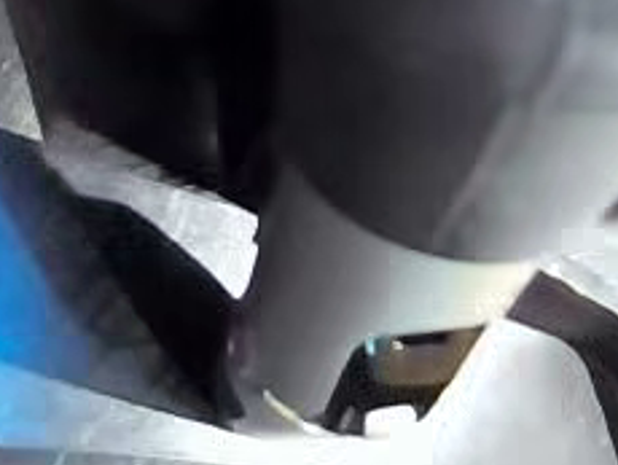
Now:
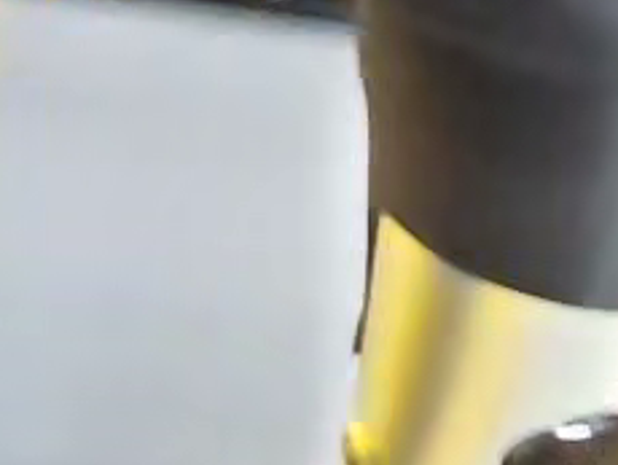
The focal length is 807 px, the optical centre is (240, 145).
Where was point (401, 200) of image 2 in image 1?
on the gripper
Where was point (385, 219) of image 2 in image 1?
on the gripper
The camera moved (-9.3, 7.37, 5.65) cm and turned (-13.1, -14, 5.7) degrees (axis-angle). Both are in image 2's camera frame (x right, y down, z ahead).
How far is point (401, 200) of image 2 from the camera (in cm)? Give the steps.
Same point in image 1: it moves with the camera, so can't triangulate
Estimated depth ≈ 8.4 cm
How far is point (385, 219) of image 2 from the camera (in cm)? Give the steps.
Same point in image 1: it moves with the camera, so can't triangulate
Estimated depth ≈ 8.8 cm
